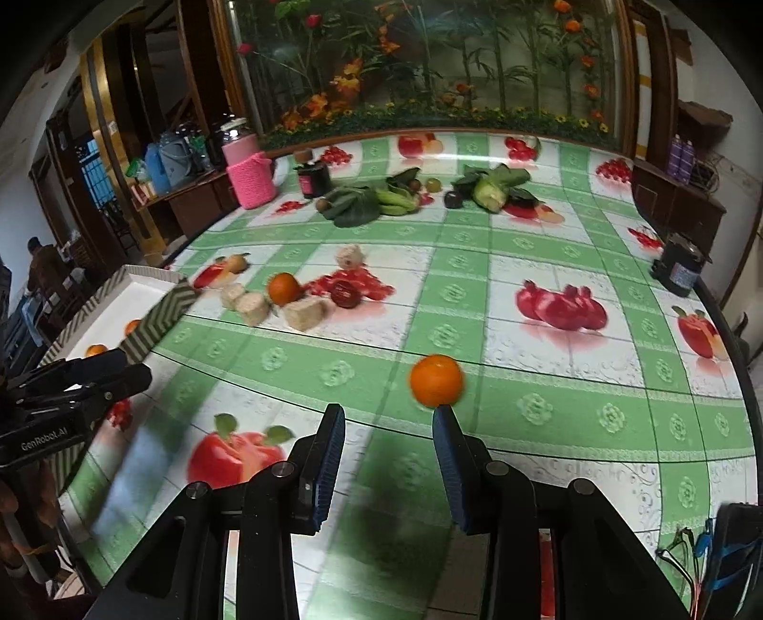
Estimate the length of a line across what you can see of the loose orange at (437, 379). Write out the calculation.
Actual size: about 3.3 cm
Opposite edges: (408, 385), (464, 375)
Apparent size = sqrt((464 - 408)^2 + (385 - 375)^2) = 57 px
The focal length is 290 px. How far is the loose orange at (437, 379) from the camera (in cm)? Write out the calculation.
Depth = focal length * actual size / apparent size = 290 * 3.3 / 57 = 16.8 cm
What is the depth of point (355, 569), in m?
0.115
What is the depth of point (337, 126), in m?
1.055
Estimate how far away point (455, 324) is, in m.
0.219
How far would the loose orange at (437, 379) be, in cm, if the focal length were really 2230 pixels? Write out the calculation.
Depth = focal length * actual size / apparent size = 2230 * 3.3 / 57 = 129.1 cm
